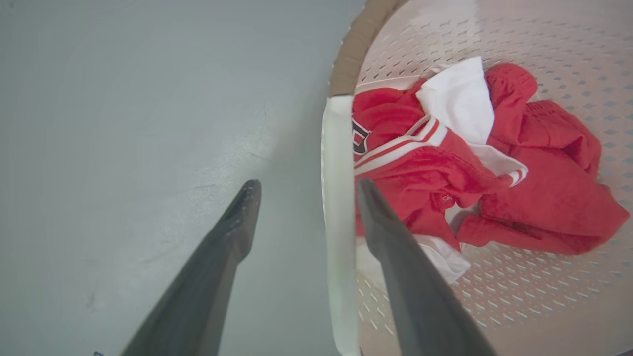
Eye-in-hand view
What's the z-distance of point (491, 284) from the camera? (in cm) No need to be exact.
23
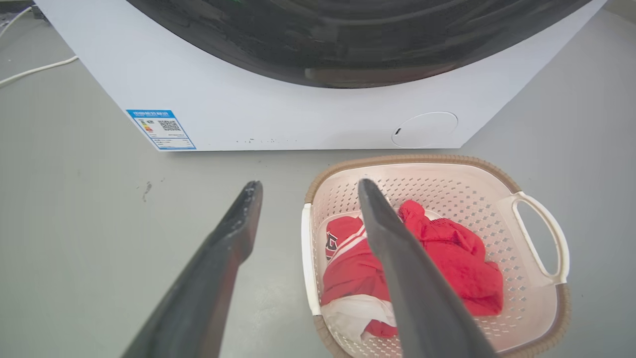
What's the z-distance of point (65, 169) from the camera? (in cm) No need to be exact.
49
